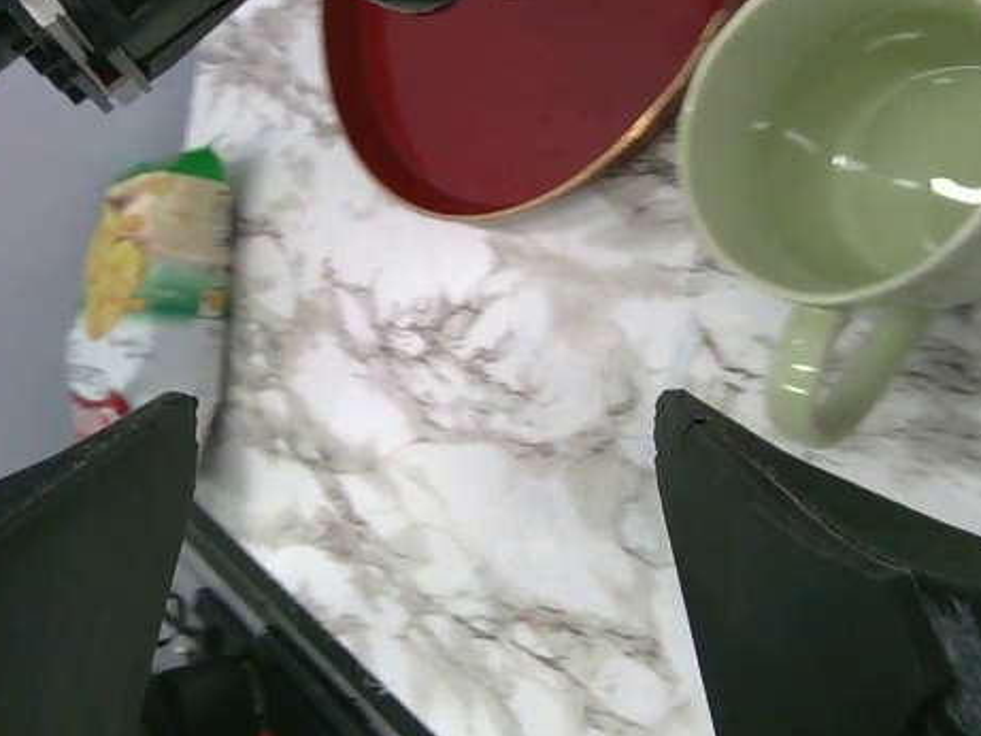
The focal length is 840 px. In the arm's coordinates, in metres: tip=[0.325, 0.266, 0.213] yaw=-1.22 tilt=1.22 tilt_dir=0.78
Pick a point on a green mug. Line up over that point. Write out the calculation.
Green mug: at (888, 149)
Where the gripper would land: (880, 416)
Gap right in the image ≈ 0.012 m
Gap up in the image ≈ 0.088 m
Image right, in the arm's axes = (cos(yaw), sin(yaw)) = (cos(-1.22), sin(-1.22)) = (0.344, -0.939)
Image up, in the arm's axes = (-sin(yaw), cos(yaw)) = (0.939, 0.344)
Move = gap right × image right + gap up × image up = 0.012 × (0.344, -0.939) + 0.088 × (0.939, 0.344) = (0.087, 0.019) m
Target = tip + move = (0.325, 0.266) + (0.087, 0.019) = (0.412, 0.285) m
Distance to move = √(0.087² + 0.019²) = 0.089 m
Lined up before the move (within 0.02 m)? 0.089 ≥ 0.02, so no
